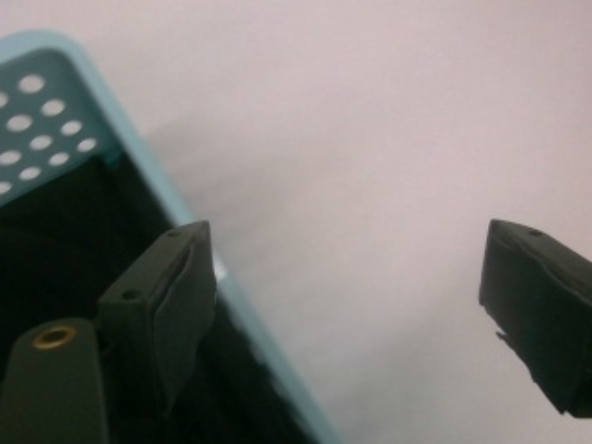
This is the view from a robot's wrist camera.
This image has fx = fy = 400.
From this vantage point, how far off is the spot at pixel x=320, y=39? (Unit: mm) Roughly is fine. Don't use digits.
Two hundred sixty-seven millimetres.
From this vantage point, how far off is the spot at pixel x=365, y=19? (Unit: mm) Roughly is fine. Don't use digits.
Two hundred seventy-five millimetres.
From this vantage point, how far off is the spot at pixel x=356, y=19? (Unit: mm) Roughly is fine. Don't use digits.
Two hundred seventy-four millimetres.
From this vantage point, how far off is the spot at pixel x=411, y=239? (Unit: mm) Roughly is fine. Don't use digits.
Two hundred thirty-one millimetres.
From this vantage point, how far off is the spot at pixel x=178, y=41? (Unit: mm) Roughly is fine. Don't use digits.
Two hundred fifty-six millimetres.
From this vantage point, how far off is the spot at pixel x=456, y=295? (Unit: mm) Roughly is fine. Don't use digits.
Two hundred twenty-four millimetres.
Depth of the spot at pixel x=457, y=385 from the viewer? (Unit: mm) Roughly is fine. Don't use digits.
Two hundred nine millimetres.
